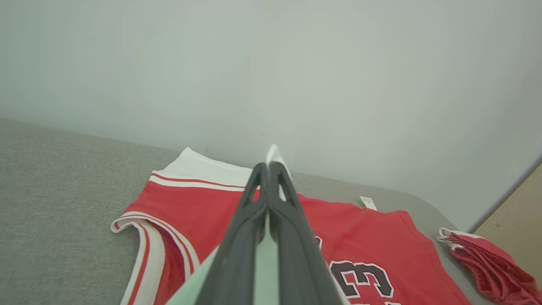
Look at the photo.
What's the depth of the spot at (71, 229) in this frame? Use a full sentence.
The spot at (71, 229) lies at roughly 0.185 meters from the camera.

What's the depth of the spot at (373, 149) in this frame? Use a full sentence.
The spot at (373, 149) lies at roughly 0.719 meters from the camera.

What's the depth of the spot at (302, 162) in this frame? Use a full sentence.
The spot at (302, 162) lies at roughly 0.661 meters from the camera.

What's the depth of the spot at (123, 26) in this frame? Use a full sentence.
The spot at (123, 26) lies at roughly 0.399 meters from the camera.

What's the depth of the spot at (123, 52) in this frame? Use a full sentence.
The spot at (123, 52) lies at roughly 0.417 meters from the camera.

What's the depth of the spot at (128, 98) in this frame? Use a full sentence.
The spot at (128, 98) lies at roughly 0.454 meters from the camera.

